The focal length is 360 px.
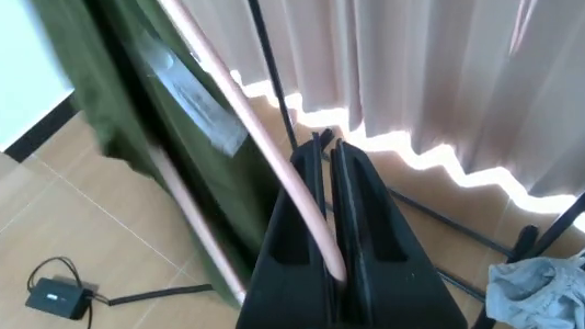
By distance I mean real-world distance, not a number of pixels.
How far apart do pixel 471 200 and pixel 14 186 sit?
1836 mm

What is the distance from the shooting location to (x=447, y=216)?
106.0cm

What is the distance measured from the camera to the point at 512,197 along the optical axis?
1.045 m

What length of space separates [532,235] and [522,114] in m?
0.354

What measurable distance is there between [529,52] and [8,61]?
6.257 feet

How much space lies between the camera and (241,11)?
1084 millimetres

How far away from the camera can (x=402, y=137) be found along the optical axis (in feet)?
3.889

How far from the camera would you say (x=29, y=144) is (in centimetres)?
168.9

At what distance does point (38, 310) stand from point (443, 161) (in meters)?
1.473

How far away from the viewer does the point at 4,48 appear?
4.996ft

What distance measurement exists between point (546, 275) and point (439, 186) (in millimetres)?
605

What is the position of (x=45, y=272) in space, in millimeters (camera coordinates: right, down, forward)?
(-904, 397, 1319)

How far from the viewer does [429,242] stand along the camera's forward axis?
41.05 inches

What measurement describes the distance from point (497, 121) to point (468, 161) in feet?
0.604

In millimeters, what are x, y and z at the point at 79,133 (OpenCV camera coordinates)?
(-972, -142, 1654)

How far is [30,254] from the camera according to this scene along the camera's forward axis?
4.521 ft

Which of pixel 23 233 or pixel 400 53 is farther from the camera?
pixel 23 233

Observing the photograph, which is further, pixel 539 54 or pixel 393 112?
pixel 393 112

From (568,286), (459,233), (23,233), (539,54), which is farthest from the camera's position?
(23,233)

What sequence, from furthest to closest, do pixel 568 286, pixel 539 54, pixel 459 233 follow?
pixel 459 233
pixel 539 54
pixel 568 286

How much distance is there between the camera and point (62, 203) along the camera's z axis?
1.464 m

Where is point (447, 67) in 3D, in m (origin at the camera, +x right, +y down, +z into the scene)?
(0.379, -0.235, 0.852)

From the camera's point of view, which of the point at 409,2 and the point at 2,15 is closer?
the point at 409,2
